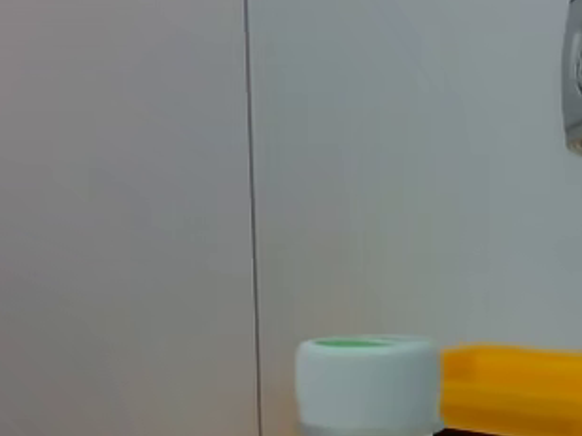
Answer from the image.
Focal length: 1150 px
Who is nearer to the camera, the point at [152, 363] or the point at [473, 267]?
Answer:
The point at [152, 363].
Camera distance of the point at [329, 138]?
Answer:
28.0 in.
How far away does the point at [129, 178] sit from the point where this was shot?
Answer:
23.6 in.
